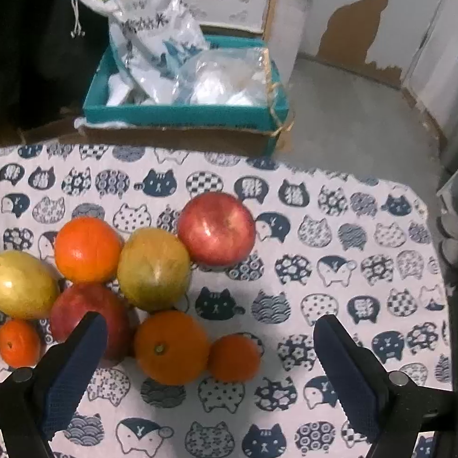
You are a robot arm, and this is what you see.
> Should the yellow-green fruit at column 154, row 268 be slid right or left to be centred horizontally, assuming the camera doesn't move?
right
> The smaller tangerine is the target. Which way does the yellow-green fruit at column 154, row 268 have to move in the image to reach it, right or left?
right
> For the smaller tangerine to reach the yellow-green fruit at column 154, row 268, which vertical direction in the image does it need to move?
up
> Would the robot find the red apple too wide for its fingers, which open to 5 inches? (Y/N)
N
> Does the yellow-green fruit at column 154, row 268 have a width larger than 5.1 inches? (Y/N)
N
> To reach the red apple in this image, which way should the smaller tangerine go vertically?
up
